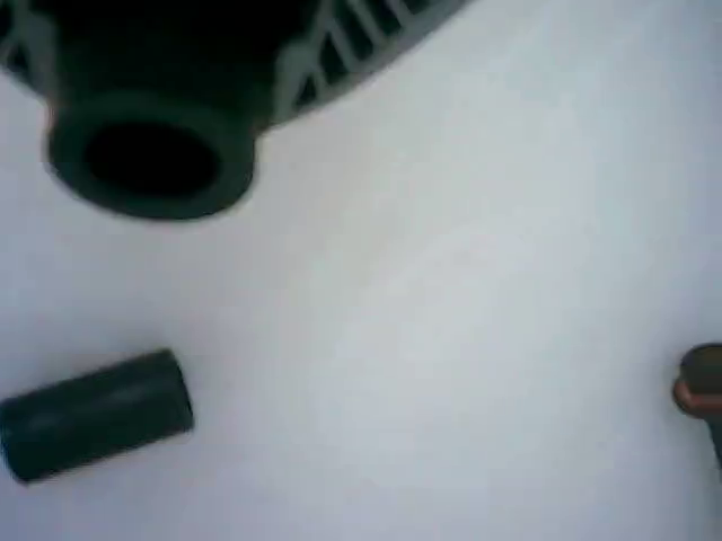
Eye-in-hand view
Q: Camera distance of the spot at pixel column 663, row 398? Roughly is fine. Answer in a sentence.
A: The camera depth at the spot at pixel column 663, row 398 is 22 centimetres.
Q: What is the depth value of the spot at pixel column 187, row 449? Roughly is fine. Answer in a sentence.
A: The photo places the spot at pixel column 187, row 449 at a depth of 23 centimetres.
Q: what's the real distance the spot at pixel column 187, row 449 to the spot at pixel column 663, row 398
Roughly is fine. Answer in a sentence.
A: In the real scene, the spot at pixel column 187, row 449 and the spot at pixel column 663, row 398 are separated by 21 centimetres, point to point.
